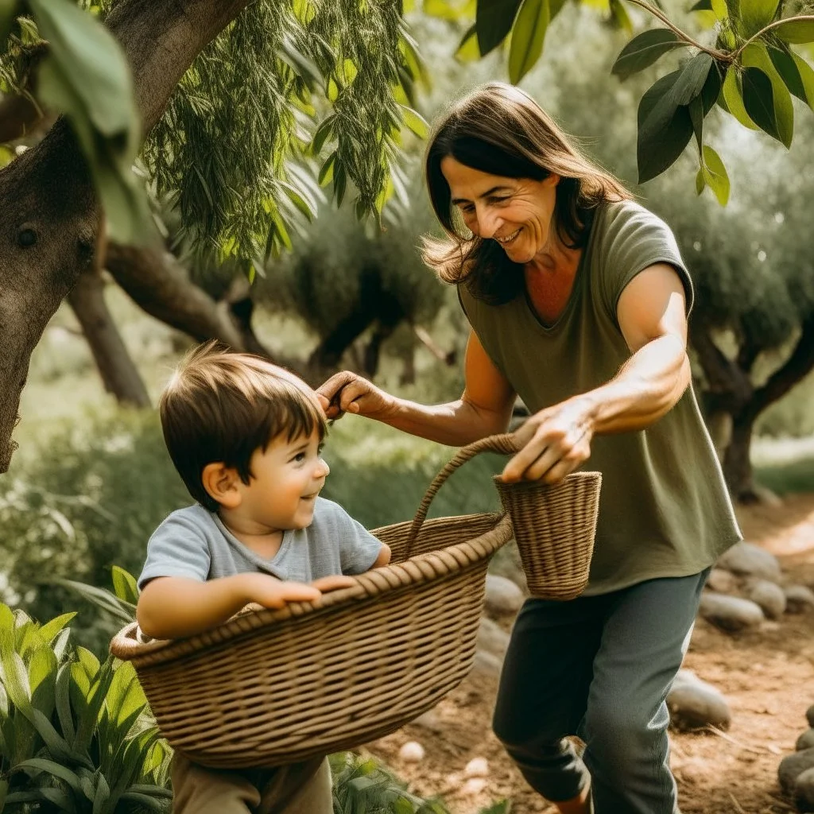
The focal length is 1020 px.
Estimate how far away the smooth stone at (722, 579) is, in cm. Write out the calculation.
Edges: (706, 581), (737, 581)
Real size ≈ 18.4 cm
Size in the image = 737 - 706 = 31 px
Depth = focal length × real size / size in the image = 1020 × 18.4 / 31 = 605.4 cm
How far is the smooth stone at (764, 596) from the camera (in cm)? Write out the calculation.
Edges: (748, 579), (783, 614)
Real size ≈ 27.4 cm
Size in the image = √((783 - 748)² + (614 - 579)²) = 49 px
Depth = focal length × real size / size in the image = 1020 × 27.4 / 49 = 570.4 cm
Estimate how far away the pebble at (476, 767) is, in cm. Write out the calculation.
Edges: (464, 768), (488, 768)
Real size ≈ 8.3 cm
Size in the image = 488 - 464 = 24 px
Depth = focal length × real size / size in the image = 1020 × 8.3 / 24 = 352.8 cm
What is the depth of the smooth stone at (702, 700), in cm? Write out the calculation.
Edges: (666, 701), (727, 701)
Real size ≈ 22.8 cm
Size in the image = 727 - 666 = 61 px
Depth = focal length × real size / size in the image = 1020 × 22.8 / 61 = 381.2 cm
